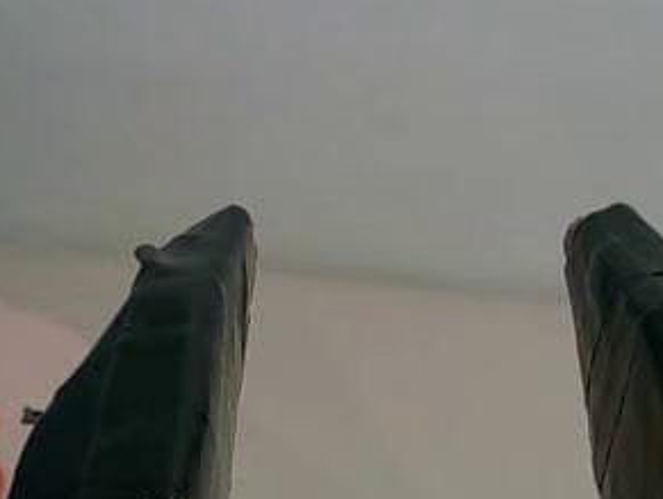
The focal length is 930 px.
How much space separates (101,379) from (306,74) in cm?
79.9

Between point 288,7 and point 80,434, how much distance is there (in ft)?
2.601

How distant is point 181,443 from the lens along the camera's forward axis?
68 mm

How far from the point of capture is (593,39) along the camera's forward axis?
0.822 meters

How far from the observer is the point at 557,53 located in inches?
32.68

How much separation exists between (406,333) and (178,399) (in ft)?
2.620

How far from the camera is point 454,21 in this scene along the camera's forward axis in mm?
824

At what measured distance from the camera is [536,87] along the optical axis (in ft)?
2.774

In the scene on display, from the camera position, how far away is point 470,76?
2.773ft

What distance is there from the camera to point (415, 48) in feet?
2.748

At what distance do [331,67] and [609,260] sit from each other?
78.0cm

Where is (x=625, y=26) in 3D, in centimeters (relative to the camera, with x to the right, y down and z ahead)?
(26.3, -19.9, 81.5)

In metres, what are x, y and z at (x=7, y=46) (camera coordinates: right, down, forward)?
(-0.308, -0.192, 0.862)

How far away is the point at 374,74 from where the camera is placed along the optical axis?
85.0 centimetres

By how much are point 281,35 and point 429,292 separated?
0.292 m

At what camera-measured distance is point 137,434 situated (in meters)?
0.069

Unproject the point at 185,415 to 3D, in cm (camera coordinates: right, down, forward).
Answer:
(-1.1, 1.2, 7.0)
